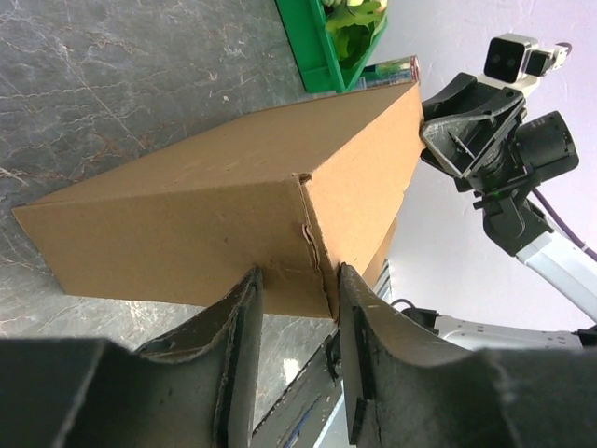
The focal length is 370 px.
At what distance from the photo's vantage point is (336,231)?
0.14 meters

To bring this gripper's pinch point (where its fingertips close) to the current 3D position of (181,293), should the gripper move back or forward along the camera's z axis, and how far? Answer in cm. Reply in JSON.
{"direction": "forward", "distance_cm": 3.1}

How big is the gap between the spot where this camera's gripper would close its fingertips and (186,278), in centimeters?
5.8

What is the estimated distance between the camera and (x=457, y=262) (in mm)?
860

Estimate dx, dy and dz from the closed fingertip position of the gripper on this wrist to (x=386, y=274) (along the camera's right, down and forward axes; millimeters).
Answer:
(205, 104, 751)

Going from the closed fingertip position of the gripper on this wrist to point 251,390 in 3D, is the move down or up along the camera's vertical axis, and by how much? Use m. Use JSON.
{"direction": "down", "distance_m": 0.033}

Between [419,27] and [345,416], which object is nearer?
[345,416]

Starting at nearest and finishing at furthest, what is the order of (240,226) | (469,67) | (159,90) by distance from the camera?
1. (240,226)
2. (159,90)
3. (469,67)

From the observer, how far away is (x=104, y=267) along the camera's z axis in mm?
195

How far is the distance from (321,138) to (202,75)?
0.22 m

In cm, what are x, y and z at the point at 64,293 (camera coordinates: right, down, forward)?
(-14.9, 4.3, 22.5)

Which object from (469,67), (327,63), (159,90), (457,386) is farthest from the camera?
(469,67)

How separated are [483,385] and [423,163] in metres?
0.84

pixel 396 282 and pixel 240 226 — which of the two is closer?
pixel 240 226

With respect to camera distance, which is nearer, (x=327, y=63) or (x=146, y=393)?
(x=146, y=393)

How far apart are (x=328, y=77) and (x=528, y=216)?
0.31 metres

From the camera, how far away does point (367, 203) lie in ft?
0.59

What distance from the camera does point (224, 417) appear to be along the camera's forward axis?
0.252 feet

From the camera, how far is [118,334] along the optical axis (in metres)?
0.26

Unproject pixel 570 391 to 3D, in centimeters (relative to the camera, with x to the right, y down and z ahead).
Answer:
(2.3, 1.4, 3.1)

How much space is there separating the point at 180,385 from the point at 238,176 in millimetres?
103

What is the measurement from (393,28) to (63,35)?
722 millimetres

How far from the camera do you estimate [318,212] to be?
0.423ft

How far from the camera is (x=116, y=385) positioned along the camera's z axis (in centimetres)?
4.0

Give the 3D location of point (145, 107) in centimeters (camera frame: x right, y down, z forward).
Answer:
(-12.4, -9.1, 28.4)

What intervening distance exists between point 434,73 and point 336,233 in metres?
0.76

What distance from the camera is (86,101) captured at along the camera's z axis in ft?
0.79
